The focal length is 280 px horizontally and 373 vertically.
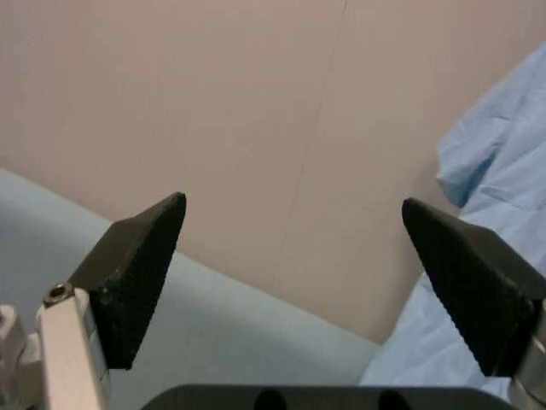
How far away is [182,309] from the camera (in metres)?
0.568

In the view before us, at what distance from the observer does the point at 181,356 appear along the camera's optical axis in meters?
0.592

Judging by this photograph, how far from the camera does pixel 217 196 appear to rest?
62.0 cm

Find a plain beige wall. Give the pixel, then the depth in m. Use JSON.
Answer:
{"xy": [213, 102], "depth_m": 0.599}

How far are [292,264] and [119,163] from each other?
0.427 meters

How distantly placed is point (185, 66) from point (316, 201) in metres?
0.362

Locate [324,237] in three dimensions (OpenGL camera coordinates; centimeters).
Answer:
(12.3, -5.3, -63.0)

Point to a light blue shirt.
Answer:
(503,145)

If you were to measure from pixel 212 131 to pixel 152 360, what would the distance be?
396 millimetres

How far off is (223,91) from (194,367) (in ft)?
1.483

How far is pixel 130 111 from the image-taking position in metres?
0.601

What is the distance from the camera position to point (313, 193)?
0.617 meters

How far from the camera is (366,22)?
1.861 ft

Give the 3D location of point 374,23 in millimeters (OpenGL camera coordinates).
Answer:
(214, 285, -567)

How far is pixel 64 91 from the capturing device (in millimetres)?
597

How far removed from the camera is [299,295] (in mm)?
660
